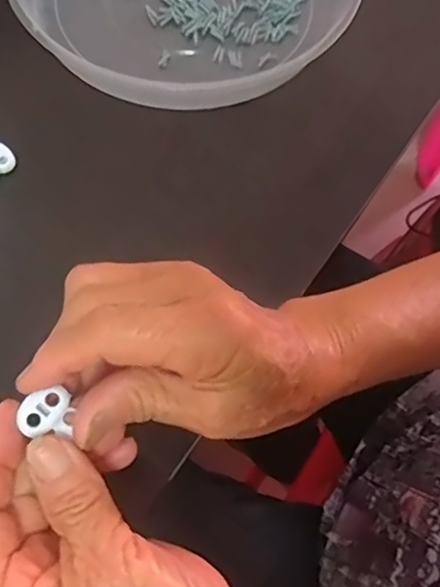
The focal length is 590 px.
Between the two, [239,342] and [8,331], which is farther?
[8,331]

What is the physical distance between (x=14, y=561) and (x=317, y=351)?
13.9 cm

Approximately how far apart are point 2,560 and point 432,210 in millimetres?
636

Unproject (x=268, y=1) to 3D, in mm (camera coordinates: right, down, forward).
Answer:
(35, -209, 421)

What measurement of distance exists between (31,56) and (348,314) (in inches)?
10.83

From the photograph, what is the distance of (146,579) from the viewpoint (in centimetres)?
19.7

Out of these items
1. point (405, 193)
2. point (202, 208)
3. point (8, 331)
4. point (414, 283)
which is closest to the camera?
point (414, 283)

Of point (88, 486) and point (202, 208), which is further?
point (202, 208)

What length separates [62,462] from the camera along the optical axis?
218 millimetres

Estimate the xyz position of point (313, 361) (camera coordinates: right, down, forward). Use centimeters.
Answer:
(3.8, 2.8, 24.5)

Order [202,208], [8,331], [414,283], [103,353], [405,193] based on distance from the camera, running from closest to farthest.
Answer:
[103,353], [414,283], [8,331], [202,208], [405,193]

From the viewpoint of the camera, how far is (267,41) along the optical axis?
407mm

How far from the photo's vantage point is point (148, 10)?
0.41 m

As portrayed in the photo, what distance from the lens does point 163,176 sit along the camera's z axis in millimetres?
378

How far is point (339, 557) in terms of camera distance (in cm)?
39.4

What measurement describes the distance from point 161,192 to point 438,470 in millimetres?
238

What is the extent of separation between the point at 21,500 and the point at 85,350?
2.52 inches

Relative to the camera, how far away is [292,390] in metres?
0.24

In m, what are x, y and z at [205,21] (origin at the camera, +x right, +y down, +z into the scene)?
(-0.011, -0.190, 0.409)

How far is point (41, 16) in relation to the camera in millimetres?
400

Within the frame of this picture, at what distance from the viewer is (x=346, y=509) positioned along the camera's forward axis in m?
0.42

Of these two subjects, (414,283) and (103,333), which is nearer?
(103,333)

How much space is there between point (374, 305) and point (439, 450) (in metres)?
0.14
